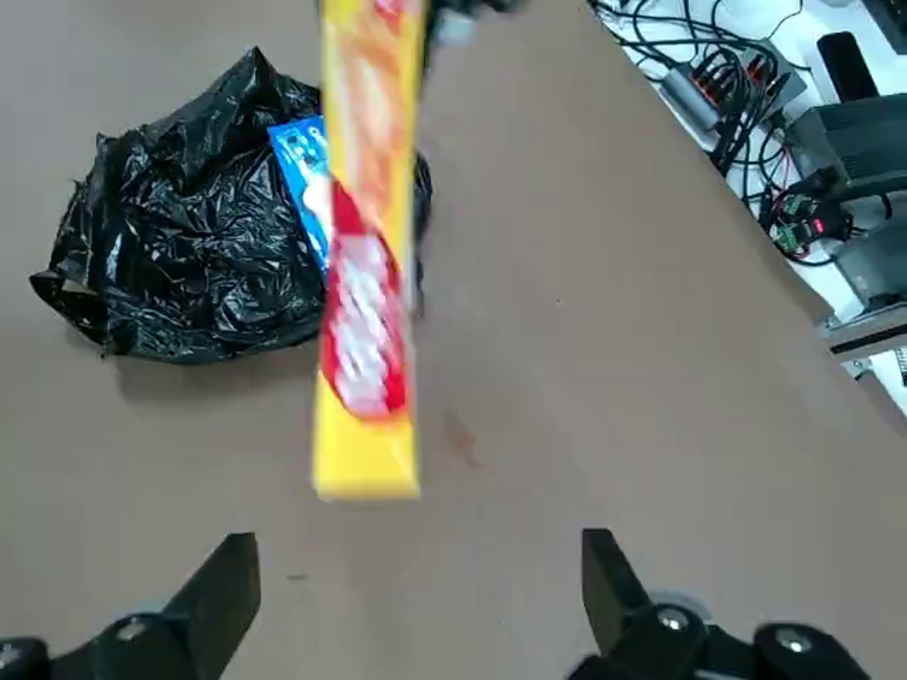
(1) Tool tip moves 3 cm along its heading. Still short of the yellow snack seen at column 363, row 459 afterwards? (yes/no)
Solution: Yes.
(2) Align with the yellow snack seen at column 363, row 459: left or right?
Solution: left
